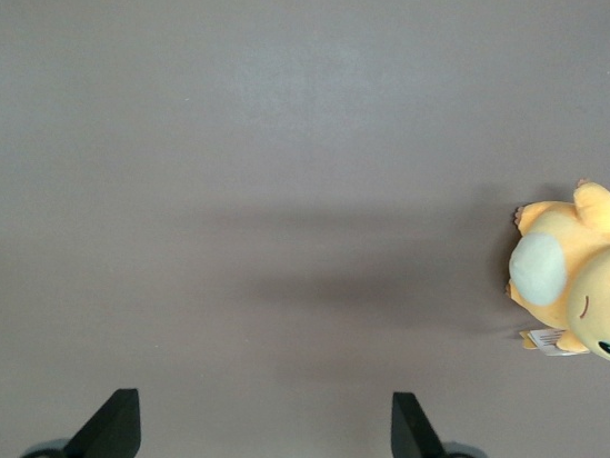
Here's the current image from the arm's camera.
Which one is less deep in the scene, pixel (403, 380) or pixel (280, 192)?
pixel (280, 192)
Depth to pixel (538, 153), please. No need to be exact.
21 inches
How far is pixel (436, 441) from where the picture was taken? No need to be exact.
4 inches
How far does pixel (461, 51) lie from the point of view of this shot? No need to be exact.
20 inches
